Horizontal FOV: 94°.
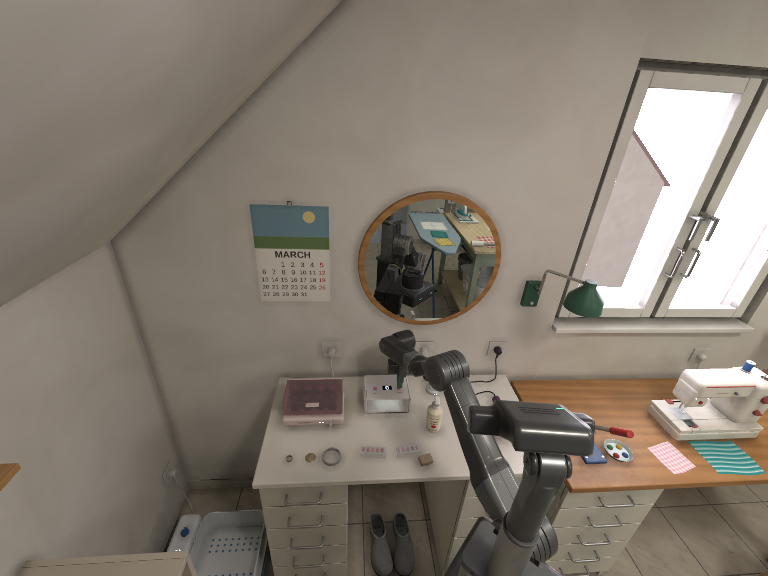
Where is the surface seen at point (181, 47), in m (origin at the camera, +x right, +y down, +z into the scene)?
(-0.293, -0.348, 0.516)

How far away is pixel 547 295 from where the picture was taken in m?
1.565

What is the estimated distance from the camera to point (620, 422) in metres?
1.566

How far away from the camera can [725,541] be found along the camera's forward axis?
187.6 cm

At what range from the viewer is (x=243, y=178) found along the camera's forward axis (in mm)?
1235

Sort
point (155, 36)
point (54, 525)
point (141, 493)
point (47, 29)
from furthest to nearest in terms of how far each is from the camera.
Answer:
point (141, 493)
point (54, 525)
point (155, 36)
point (47, 29)

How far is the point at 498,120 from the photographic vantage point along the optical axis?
1.213 meters

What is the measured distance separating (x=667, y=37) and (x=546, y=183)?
1.777 feet

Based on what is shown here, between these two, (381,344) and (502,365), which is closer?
(381,344)

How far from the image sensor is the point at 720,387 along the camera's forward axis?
140.6 cm

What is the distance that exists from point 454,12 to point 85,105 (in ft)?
3.394

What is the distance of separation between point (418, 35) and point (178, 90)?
768 mm

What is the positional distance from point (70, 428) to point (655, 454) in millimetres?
2105

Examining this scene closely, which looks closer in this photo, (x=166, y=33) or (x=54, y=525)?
(x=166, y=33)

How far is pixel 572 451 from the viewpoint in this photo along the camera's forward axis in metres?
0.451

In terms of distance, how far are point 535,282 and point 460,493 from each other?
0.902 metres

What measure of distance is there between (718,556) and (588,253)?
1749 mm

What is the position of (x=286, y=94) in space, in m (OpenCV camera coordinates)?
(-0.308, -0.611, 1.127)

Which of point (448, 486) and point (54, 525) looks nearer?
point (54, 525)

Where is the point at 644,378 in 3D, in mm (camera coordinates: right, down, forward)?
(1341, 466, 1837)

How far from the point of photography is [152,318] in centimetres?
146.2

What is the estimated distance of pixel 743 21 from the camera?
113.4 centimetres

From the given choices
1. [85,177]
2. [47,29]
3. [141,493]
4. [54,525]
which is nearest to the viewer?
[47,29]
